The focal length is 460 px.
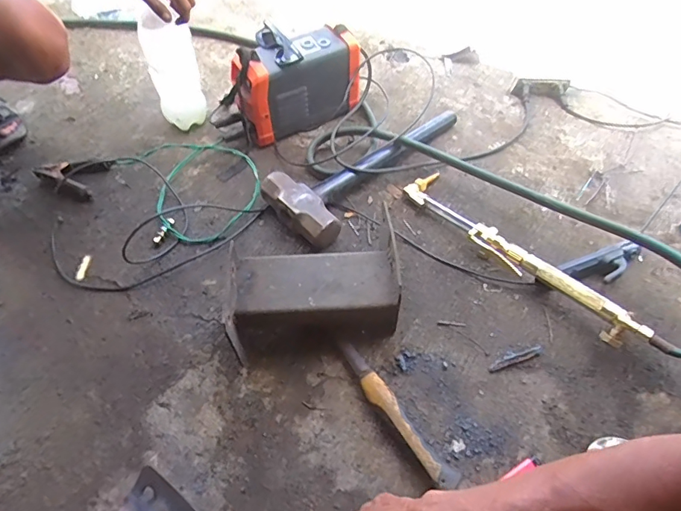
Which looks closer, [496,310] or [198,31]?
[496,310]

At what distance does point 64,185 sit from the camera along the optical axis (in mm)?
846

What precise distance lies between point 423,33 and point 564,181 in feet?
1.791

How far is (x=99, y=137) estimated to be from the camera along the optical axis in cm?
95.8

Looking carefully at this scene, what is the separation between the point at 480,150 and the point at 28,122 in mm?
941

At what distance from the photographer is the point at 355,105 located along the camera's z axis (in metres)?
0.962

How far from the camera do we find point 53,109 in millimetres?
999

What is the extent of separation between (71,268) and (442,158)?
2.195 feet

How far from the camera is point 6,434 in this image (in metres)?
0.637

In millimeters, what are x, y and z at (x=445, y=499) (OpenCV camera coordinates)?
(90, 209, 396)

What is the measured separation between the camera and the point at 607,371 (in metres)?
0.641

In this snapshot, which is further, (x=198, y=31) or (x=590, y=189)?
(x=198, y=31)

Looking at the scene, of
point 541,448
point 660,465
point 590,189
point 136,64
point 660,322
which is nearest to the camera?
point 660,465

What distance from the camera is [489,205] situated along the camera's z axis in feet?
2.720

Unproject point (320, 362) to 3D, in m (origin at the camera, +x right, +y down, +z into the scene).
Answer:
(-0.030, 0.157, 0.677)

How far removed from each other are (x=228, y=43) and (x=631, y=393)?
1093 mm

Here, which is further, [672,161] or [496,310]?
[672,161]

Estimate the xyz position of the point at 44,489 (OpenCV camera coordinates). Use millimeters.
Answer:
(-384, 303, 598)

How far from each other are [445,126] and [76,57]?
0.873 meters

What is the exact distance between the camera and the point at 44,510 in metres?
0.583

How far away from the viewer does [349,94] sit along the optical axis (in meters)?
0.928

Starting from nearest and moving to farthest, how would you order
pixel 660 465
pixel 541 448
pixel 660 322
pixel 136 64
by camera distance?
pixel 660 465, pixel 541 448, pixel 660 322, pixel 136 64

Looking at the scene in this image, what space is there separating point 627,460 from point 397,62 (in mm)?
977
